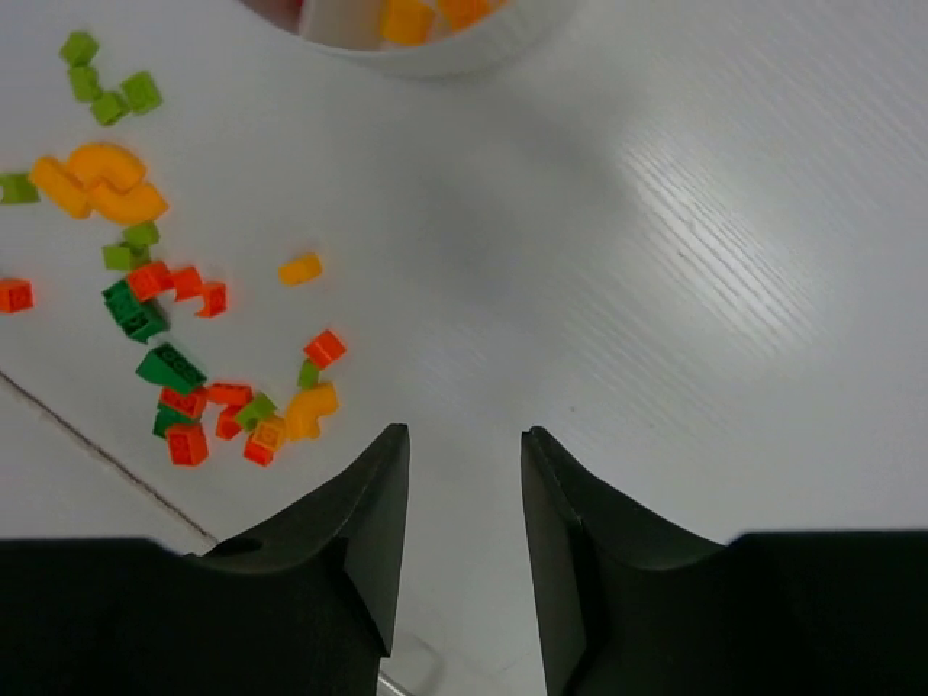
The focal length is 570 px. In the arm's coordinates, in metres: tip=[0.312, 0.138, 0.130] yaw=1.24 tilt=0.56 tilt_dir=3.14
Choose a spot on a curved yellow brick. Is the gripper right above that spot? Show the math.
Curved yellow brick: at (137, 206)
Where the gripper would land: (523, 304)
Gap right in the image ≈ -0.205 m
Gap up in the image ≈ 0.046 m
Image right, in the arm's axes = (cos(yaw), sin(yaw)) = (cos(1.24), sin(1.24)) = (0.325, 0.946)
Image up, in the arm's axes = (-sin(yaw), cos(yaw)) = (-0.946, 0.325)
Move = gap right × image right + gap up × image up = -0.205 × (0.325, 0.946) + 0.046 × (-0.946, 0.325) = (-0.110, -0.179) m
New position = tip + move = (0.312, 0.138) + (-0.110, -0.179) = (0.202, -0.041) m
Length of the move = √((-0.110)² + (-0.179)²) = 0.210 m
Lined up (within 0.02 m)? 0.210 ≥ 0.02, so no
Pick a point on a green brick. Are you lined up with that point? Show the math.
Green brick: at (81, 47)
Where the gripper would land: (523, 304)
Gap right in the image ≈ -0.218 m
Gap up in the image ≈ 0.122 m
Image right, in the arm's axes = (cos(yaw), sin(yaw)) = (cos(1.24), sin(1.24)) = (0.325, 0.946)
Image up, in the arm's axes = (-sin(yaw), cos(yaw)) = (-0.946, 0.325)
Move = gap right × image right + gap up × image up = -0.218 × (0.325, 0.946) + 0.122 × (-0.946, 0.325) = (-0.186, -0.167) m
New position = tip + move = (0.312, 0.138) + (-0.186, -0.167) = (0.126, -0.029) m
Length of the move = √((-0.186)² + (-0.167)²) = 0.250 m
Lined up (within 0.02 m)? 0.250 ≥ 0.02, so no
